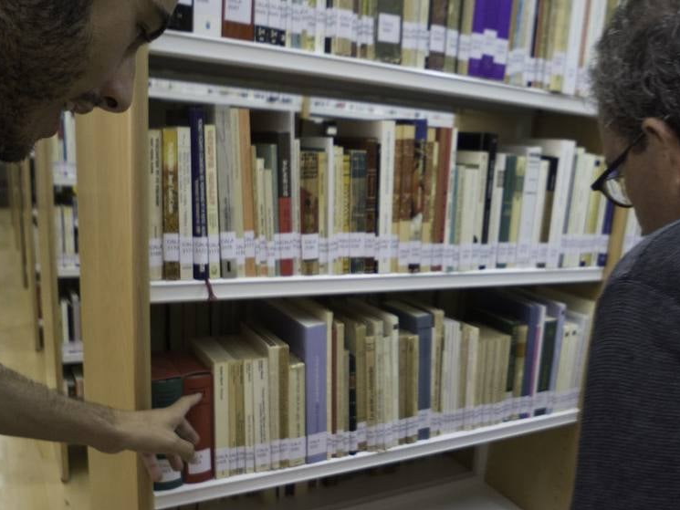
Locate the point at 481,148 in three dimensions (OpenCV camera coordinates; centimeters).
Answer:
(32, -24, 132)

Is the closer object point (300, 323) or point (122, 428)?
point (122, 428)

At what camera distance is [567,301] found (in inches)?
60.4

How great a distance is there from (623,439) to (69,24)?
669 mm

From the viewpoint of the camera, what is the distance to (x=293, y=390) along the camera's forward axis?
3.76ft

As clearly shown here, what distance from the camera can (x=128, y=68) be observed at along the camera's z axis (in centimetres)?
77

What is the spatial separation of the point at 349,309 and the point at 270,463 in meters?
0.37

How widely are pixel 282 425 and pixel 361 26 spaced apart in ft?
2.50

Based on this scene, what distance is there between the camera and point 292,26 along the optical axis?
1.06m

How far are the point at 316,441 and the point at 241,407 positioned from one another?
0.17m

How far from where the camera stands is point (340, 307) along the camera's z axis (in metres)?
1.35

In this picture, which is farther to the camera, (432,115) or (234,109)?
(432,115)

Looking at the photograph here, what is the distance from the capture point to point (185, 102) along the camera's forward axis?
112cm

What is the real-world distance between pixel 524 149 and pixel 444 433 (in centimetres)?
69

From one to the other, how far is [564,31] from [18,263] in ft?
21.9

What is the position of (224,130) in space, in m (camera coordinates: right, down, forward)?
(-0.19, -0.20, 1.02)

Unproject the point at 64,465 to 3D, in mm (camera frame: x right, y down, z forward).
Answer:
(-1175, 915, 2613)

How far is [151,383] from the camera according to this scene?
3.43ft

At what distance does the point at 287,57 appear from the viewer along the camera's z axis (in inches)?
40.9

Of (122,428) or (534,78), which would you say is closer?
(122,428)

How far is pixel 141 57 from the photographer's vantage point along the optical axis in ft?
2.94

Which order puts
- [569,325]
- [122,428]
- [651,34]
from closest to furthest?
[651,34], [122,428], [569,325]

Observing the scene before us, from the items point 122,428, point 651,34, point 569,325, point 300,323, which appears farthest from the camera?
point 569,325
